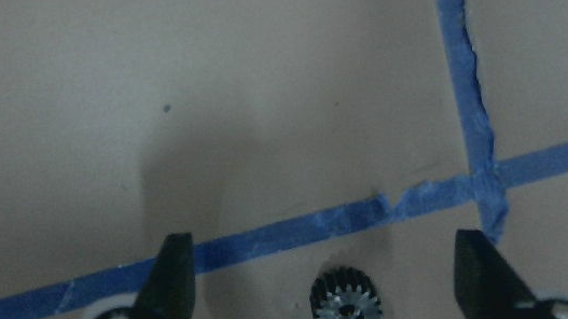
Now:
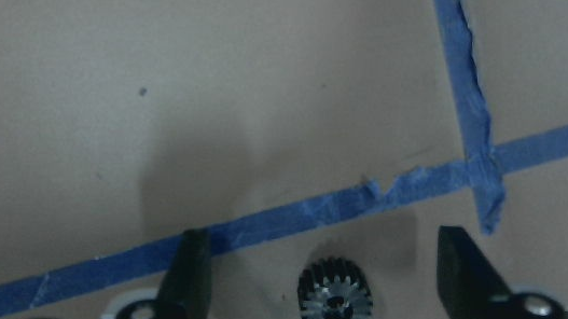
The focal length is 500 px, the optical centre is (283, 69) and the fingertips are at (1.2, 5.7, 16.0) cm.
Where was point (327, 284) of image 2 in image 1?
[339, 293]
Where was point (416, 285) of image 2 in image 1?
[424, 294]
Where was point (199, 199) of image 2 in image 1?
[218, 211]
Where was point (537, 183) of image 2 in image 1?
[538, 197]
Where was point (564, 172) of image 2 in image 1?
[564, 187]
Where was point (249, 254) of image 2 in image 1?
[265, 264]
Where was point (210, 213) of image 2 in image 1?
[228, 224]
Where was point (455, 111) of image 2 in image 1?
[460, 129]
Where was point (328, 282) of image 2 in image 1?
[340, 291]
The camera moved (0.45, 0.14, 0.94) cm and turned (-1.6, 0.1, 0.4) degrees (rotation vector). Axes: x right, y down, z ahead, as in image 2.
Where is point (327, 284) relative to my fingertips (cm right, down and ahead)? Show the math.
In image 1: (339, 293)
Lens distortion: small
Corrected for the turn = (339, 293) rotated by (1.6, -0.1, -0.4) degrees = (339, 276)
Shift in x = 339 - 327 = 12 px
Pixels from centre = 339 - 283 = 56 px
Depth = (focal length · move right - pixels from centre · move ahead) / shift = (500 · 0.45 - 56 · 0.94) / 12 = (225 - 52.64) / 12 = 172.36 / 12 = 14.4 cm
Right of the camera = (x - centre x) · depth / focal length = (327 - 283) · 14.4 / 500 = 1.3 cm
Down from the camera = (y - centre y) · depth / focal length = (284 - 69) · 14.4 / 500 = 6.2 cm
From the fingertips = (right, down, depth) - fingertips = (1.3, 6.2, 14.4) - (1.2, 5.7, 16.0) = (0.1, 0.5, -1.6) cm
Is that point where the fingertips would close? yes
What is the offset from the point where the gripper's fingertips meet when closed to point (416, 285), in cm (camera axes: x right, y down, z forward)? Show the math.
In image 1: (424, 294)
Lens distortion: small
Corrected for the turn = (424, 294) rotated by (1.6, -0.1, -0.4) degrees = (423, 276)
Shift in y = 276 - 285 = -9 px, too small to triangulate
Depth by eye ≈ 15.9 cm
Right of the camera = (x - centre x) · depth / focal length = (416 - 283) · 15.9 / 500 = 4.2 cm
Down from the camera = (y - centre y) · depth / focal length = (285 - 69) · 15.9 / 500 = 6.9 cm
From the fingertips = (right, down, depth) - fingertips = (4.2, 6.9, 15.9) - (1.2, 5.7, 16.0) = (3.0, 1.2, -0.1) cm
Is that point where the fingertips would close? maybe
